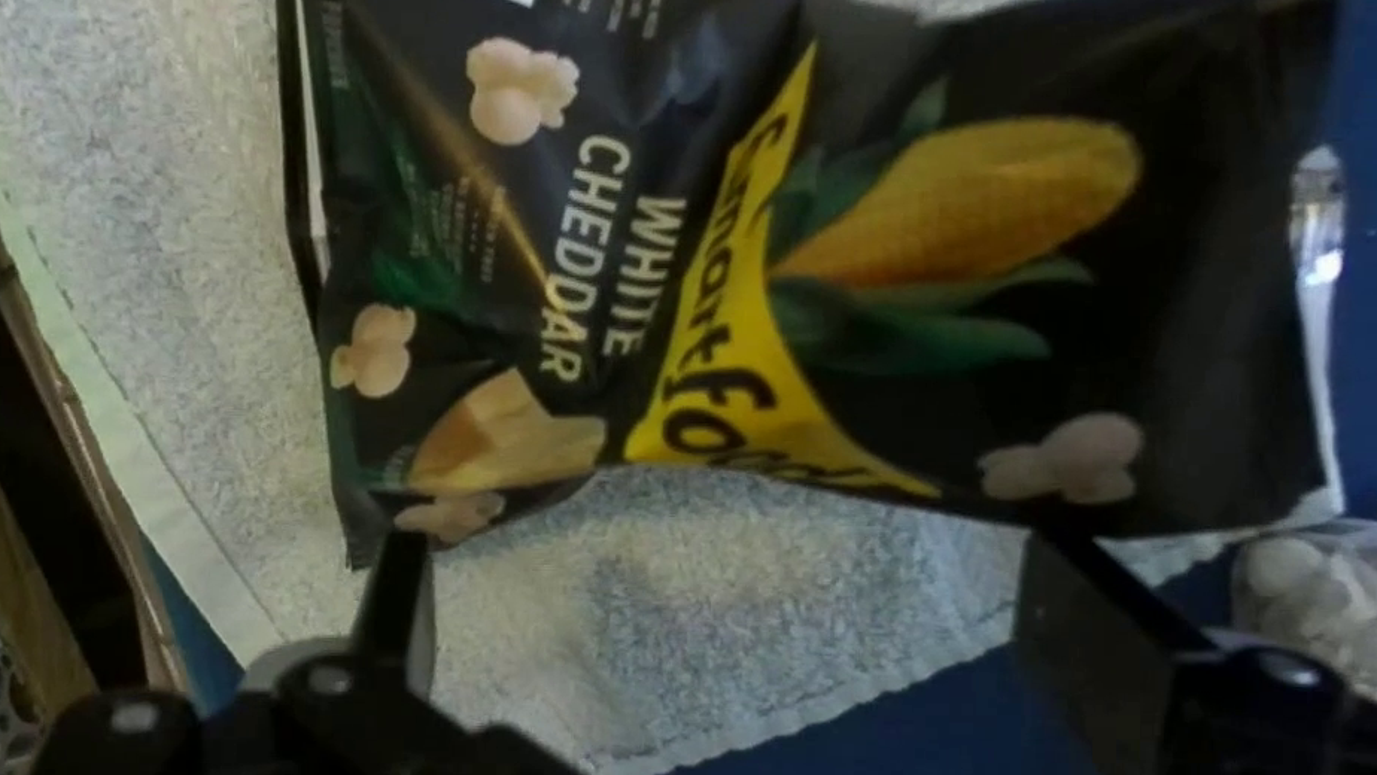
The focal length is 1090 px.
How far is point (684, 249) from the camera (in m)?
0.177
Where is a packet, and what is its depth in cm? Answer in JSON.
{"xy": [814, 240], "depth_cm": 14.5}
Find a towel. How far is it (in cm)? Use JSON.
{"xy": [708, 605], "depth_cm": 23.4}
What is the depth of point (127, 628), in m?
0.431
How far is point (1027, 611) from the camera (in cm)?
15.9
